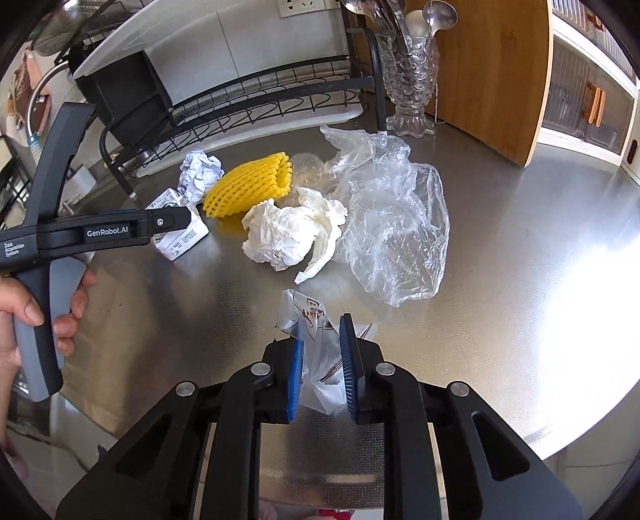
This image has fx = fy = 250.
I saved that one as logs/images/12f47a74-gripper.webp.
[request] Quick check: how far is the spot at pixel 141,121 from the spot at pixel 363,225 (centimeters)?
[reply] 47.9
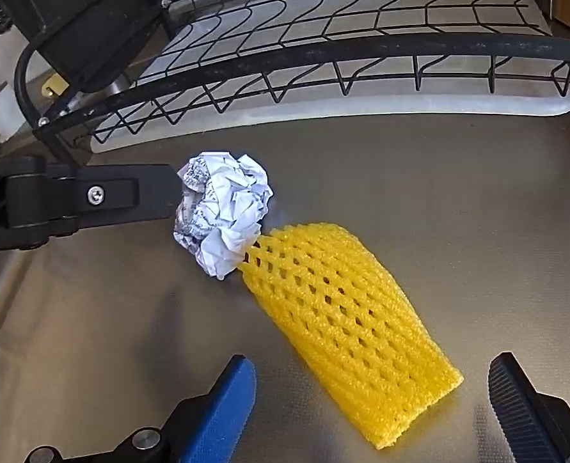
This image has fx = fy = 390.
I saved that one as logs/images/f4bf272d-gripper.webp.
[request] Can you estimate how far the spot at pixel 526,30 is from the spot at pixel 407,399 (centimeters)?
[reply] 24.3
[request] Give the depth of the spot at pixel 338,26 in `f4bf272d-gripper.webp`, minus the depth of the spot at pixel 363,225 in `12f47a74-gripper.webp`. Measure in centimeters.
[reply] 11.4
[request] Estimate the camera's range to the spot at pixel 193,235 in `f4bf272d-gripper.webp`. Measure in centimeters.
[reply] 19.1
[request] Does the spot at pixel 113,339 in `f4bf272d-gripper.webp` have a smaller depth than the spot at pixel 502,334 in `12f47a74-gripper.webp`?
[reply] no
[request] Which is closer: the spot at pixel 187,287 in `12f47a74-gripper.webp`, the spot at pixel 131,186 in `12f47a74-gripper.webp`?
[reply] spot at pixel 187,287 in `12f47a74-gripper.webp`
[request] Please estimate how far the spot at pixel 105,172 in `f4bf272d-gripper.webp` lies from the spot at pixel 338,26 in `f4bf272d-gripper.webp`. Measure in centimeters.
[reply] 22.9
